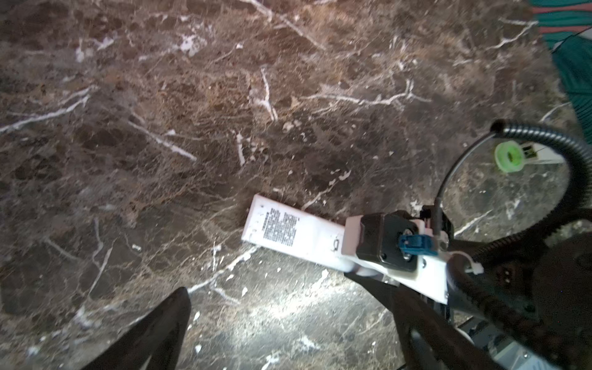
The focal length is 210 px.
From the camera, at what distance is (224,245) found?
0.245 meters

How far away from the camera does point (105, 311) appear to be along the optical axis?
8.32 inches

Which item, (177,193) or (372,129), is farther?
(372,129)

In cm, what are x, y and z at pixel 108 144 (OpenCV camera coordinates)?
(-20.3, -3.6, 23.2)

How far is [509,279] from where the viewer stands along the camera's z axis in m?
0.147

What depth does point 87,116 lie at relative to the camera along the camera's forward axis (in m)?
0.231

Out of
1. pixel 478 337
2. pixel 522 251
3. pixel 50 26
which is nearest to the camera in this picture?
pixel 522 251

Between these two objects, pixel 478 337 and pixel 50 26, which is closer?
pixel 50 26

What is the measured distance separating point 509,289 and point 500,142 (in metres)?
0.348

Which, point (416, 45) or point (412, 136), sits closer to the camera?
point (412, 136)

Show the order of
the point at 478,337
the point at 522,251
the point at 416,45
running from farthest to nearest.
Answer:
the point at 416,45
the point at 478,337
the point at 522,251

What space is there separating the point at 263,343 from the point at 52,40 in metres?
0.403

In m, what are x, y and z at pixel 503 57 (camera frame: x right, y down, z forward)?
(0.422, -0.222, 0.407)

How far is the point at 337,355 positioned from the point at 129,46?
438 mm

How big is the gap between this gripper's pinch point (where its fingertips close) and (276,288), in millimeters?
176

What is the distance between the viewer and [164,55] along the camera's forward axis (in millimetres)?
260

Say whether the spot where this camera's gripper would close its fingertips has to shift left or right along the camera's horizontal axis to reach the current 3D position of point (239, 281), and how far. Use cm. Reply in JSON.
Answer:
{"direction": "left", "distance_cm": 5.9}

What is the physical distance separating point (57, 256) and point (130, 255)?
0.214 feet

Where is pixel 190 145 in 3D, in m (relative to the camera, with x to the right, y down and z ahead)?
(-0.121, -0.038, 0.252)

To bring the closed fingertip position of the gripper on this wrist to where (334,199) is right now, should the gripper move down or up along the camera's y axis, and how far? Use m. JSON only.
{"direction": "up", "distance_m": 0.024}

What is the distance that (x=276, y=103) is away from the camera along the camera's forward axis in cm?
28.5

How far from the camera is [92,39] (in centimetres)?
24.3

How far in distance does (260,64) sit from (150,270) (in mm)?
272

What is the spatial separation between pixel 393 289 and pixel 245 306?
16.1cm

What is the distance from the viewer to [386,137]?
0.318 meters

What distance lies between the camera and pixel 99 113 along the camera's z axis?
0.234 meters

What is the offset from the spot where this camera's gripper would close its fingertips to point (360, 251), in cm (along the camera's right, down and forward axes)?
(5.0, -0.3, 5.1)
